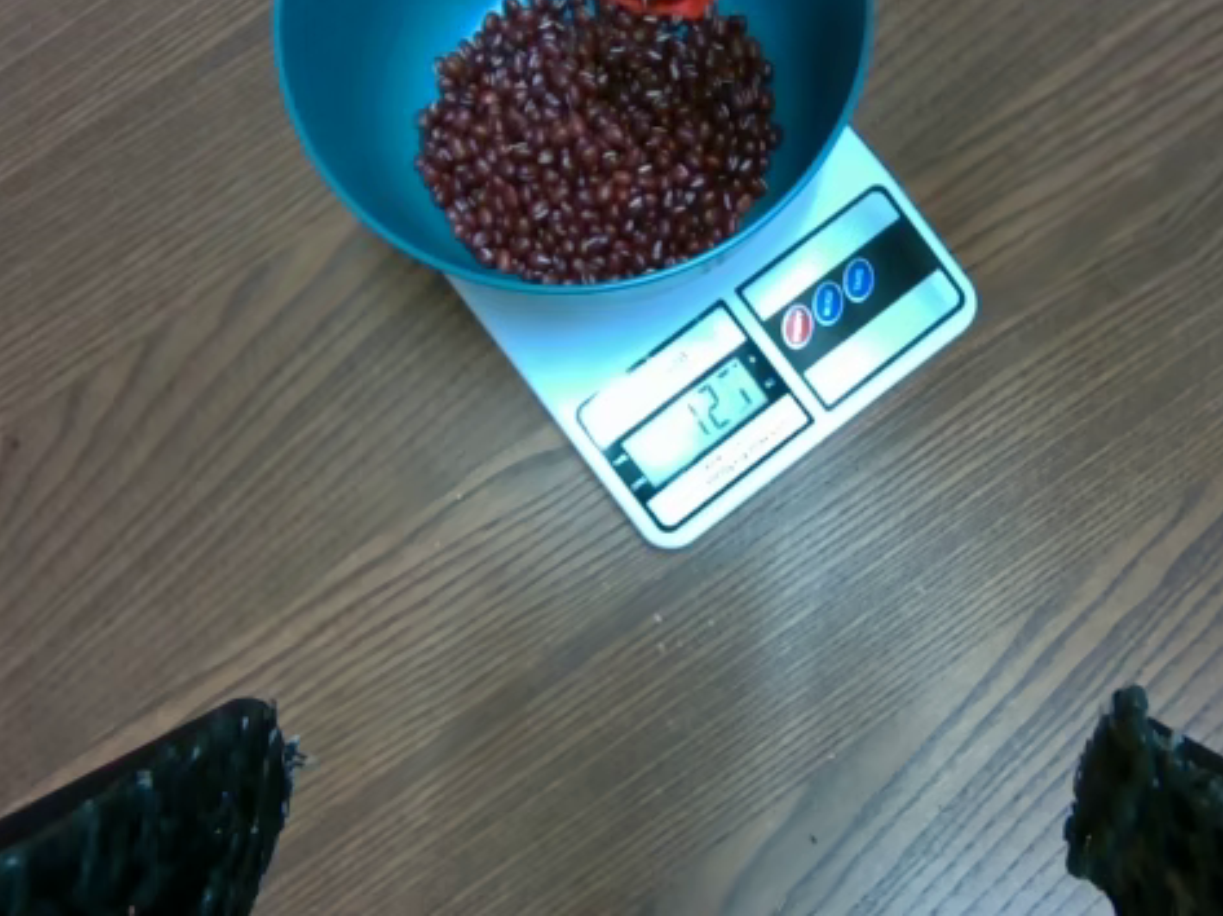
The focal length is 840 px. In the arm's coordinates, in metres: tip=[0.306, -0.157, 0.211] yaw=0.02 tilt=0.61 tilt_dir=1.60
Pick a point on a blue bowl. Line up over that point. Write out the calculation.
Blue bowl: pixel (363, 34)
Where the gripper would land: (697, 634)
Error right in the picture ≈ -0.106 m
Error up in the picture ≈ 0.187 m
Picture right, in the arm's axes = (cos(yaw), sin(yaw)) = (cos(0.02), sin(0.02)) = (1.000, 0.020)
Picture up, in the arm's axes = (-sin(yaw), cos(yaw)) = (-0.020, 1.000)
Move = error right · picture right + error up · picture up = -0.106 · (1.000, 0.020) + 0.187 · (-0.020, 1.000) = (-0.110, 0.185) m
New position = tip + move = (0.306, -0.157) + (-0.110, 0.185) = (0.196, 0.028) m
Distance to move = √((-0.110)² + 0.185²) = 0.215 m
Lined up before moving (within 0.02 m)? 0.215 ≥ 0.02, so no
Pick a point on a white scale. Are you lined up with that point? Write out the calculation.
White scale: pixel (696, 373)
Where the gripper would land: (697, 634)
Error right in the picture ≈ -0.001 m
Error up in the picture ≈ 0.093 m
Picture right, in the arm's axes = (cos(yaw), sin(yaw)) = (cos(0.02), sin(0.02)) = (1.000, 0.020)
Picture up, in the arm's axes = (-sin(yaw), cos(yaw)) = (-0.020, 1.000)
Move = error right · picture right + error up · picture up = -0.001 · (1.000, 0.020) + 0.093 · (-0.020, 1.000) = (-0.003, 0.093) m
New position = tip + move = (0.306, -0.157) + (-0.003, 0.093) = (0.303, -0.064) m
Distance to move = √((-0.003)² + 0.093²) = 0.093 m
Lined up (within 0.02 m)? 0.093 ≥ 0.02, so no
